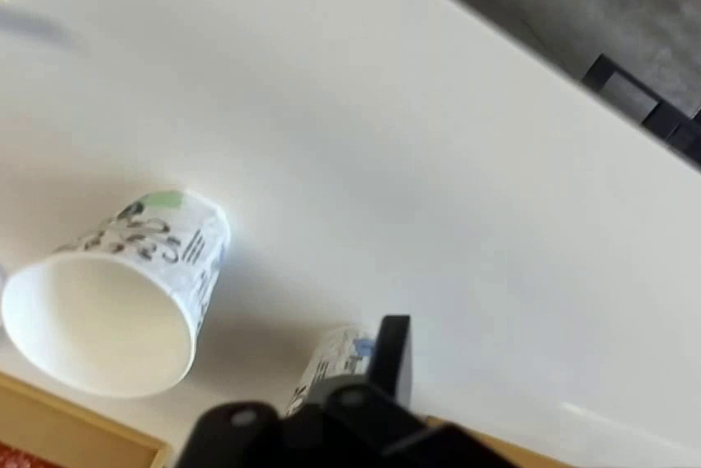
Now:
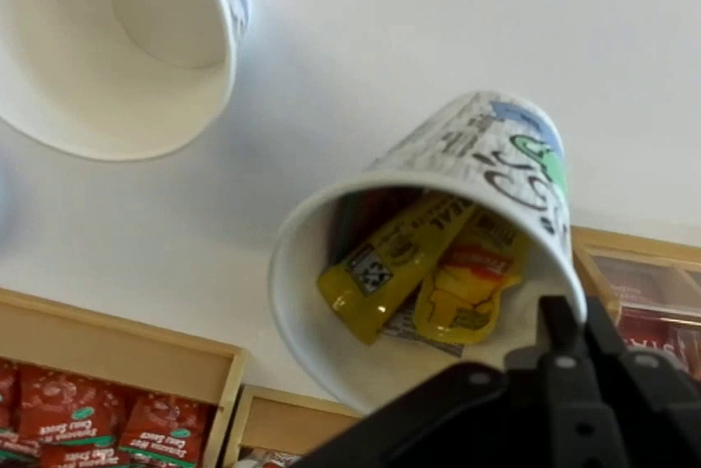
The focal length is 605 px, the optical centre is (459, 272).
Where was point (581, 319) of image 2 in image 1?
on the gripper
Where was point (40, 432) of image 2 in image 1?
out of view
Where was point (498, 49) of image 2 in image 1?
[403, 300]
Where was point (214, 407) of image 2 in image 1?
out of view
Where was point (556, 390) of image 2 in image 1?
on the gripper
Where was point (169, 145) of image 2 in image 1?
[136, 386]
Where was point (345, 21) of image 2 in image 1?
[295, 260]
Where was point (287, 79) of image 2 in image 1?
[244, 284]
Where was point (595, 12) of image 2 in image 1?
[477, 294]
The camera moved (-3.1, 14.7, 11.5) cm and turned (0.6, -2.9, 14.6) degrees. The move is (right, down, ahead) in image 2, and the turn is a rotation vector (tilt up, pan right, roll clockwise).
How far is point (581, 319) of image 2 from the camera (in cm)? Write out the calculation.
Same point in image 1: it moves with the camera, so can't triangulate
Estimated depth: about 15.3 cm
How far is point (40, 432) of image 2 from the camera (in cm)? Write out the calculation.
Same point in image 1: out of view, so can't triangulate
Estimated depth: about 30.0 cm
